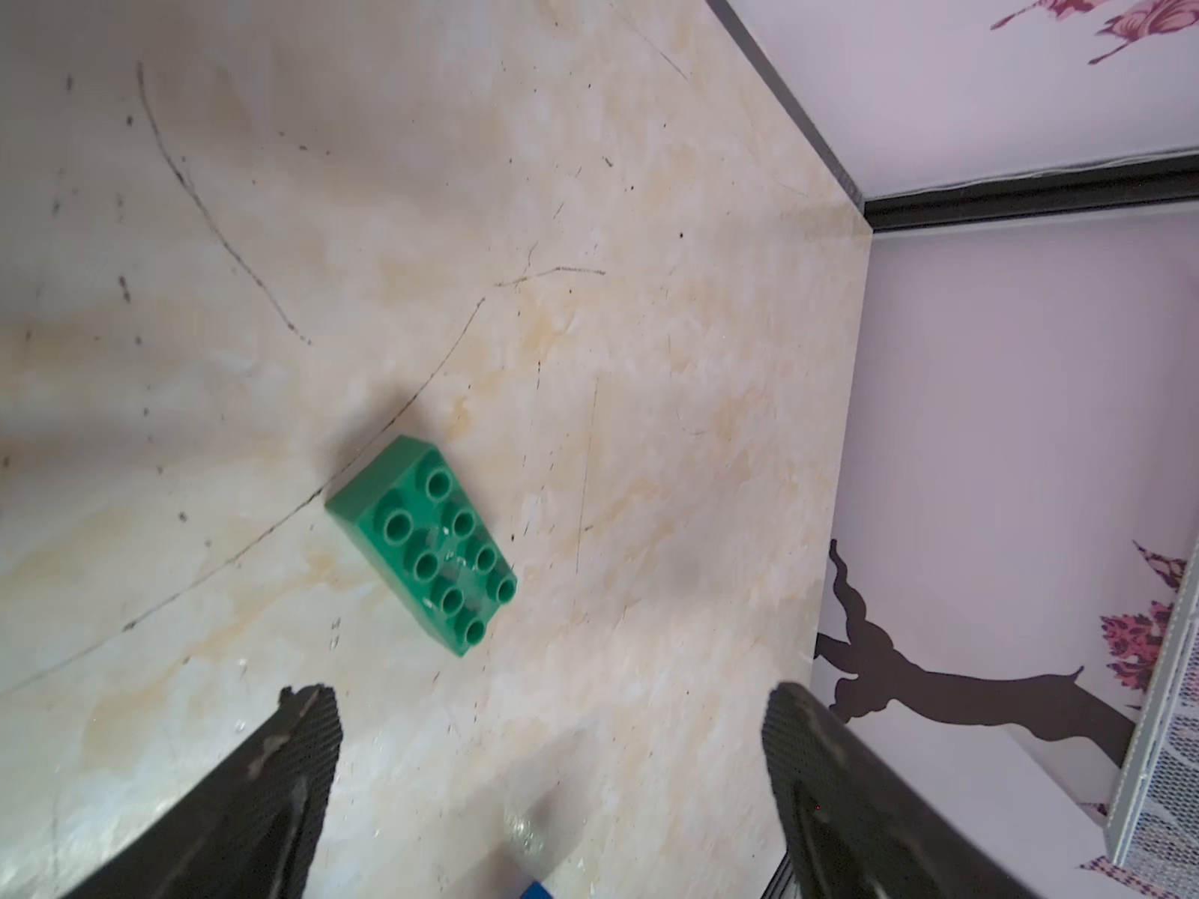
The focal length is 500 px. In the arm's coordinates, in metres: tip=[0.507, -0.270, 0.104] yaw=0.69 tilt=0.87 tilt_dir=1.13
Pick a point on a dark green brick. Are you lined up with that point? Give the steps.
Dark green brick: at (424, 545)
Going straight down, the gripper lands at: (342, 582)
Gap right in the image ≈ 0.015 m
Gap up in the image ≈ 0.012 m
Image right, in the arm's axes = (cos(yaw), sin(yaw)) = (cos(0.69), sin(0.69)) = (0.771, 0.637)
Image up, in the arm's axes = (-sin(yaw), cos(yaw)) = (-0.637, 0.771)
Move = gap right · image right + gap up · image up = 0.015 · (0.771, 0.637) + 0.012 · (-0.637, 0.771) = (0.004, 0.019) m
New position = tip + move = (0.507, -0.270) + (0.004, 0.019) = (0.511, -0.251) m
Length of the move = √(0.004² + 0.019²) = 0.019 m
Lined up (within 0.02 m)? 0.019 < 0.02, so yes
